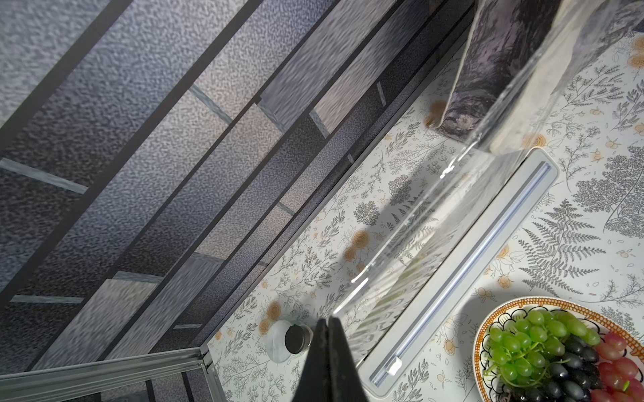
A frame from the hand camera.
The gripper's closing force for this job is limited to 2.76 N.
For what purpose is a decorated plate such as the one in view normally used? Holding or serving food
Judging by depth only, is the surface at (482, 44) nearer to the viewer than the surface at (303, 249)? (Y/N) Y
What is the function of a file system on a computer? A file system organises how data is stored on and retrieved from a storage device.
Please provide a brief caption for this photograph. Tabletop with fruit and clear plastic film
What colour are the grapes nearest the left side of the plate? The grapes nearest the left side of the plate are green.
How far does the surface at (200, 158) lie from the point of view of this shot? 36.2 centimeters
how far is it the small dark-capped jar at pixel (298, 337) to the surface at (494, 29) 55.8 centimeters
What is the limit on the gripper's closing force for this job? 2.76 N
